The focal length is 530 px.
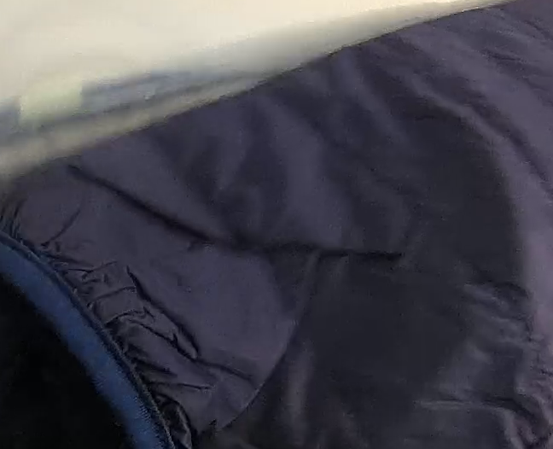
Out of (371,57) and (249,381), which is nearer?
(249,381)

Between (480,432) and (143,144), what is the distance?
0.139m

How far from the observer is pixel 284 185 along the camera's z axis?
16.4cm

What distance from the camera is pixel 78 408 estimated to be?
0.108m

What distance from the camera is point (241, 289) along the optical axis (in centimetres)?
14.2

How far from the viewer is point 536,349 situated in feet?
0.470

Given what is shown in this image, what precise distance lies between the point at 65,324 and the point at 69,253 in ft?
0.111

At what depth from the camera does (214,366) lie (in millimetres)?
125

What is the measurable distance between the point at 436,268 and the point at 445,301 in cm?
1.1

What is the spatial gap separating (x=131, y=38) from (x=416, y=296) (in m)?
0.150

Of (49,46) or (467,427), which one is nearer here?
(467,427)

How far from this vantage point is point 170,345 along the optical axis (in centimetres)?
12.3

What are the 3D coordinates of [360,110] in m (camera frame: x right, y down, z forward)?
(0.032, -0.042, 0.190)

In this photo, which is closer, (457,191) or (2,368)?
(2,368)

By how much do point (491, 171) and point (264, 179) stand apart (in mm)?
79

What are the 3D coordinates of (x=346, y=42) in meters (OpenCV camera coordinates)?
(0.041, -0.098, 0.272)

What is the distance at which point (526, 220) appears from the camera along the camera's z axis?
0.163 metres

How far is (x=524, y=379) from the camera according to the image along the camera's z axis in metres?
0.138

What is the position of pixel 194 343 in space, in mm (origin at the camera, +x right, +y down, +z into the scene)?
(-20, 29, 127)

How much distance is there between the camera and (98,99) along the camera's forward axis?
0.215 m
